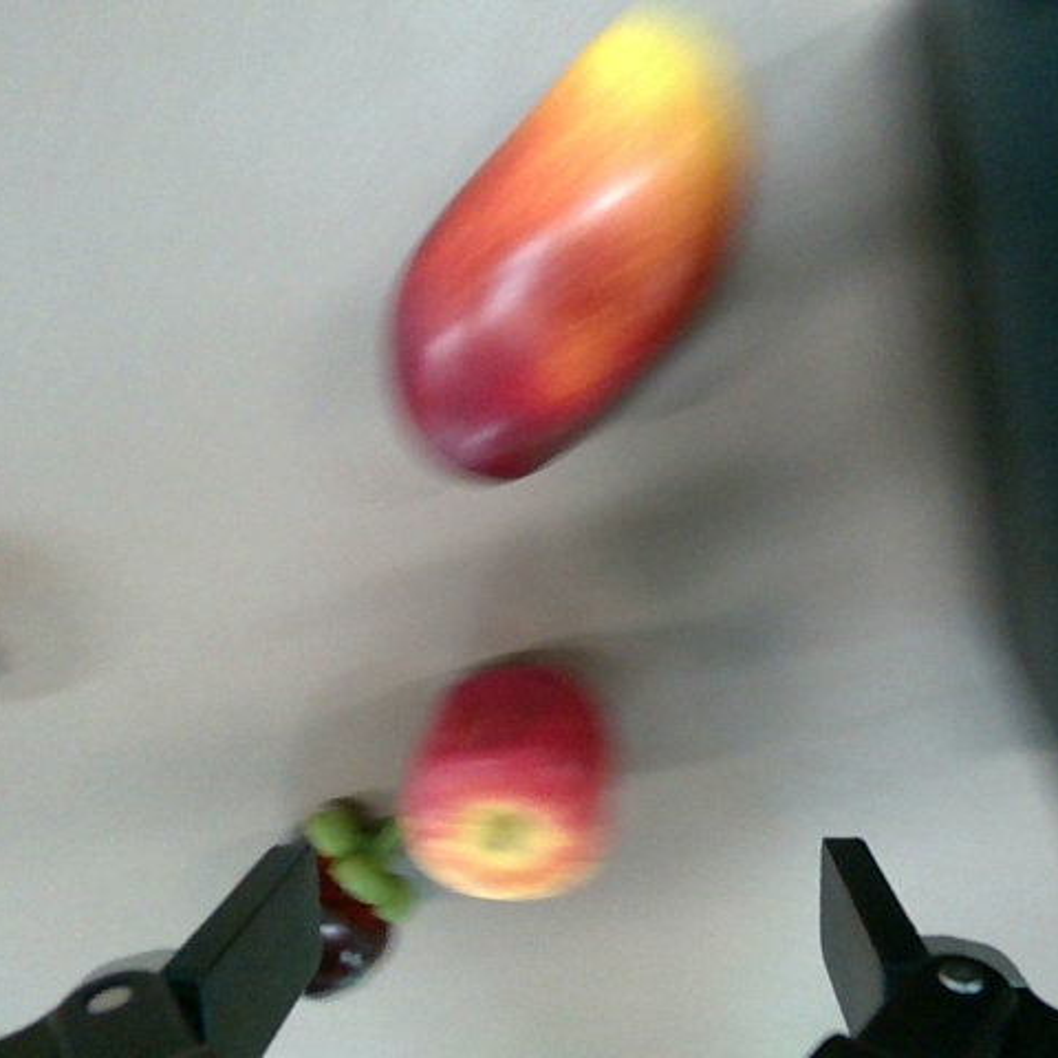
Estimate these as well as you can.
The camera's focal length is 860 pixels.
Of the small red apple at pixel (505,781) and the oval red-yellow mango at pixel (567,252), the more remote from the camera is the small red apple.
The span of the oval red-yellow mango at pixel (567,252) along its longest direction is 13 cm.
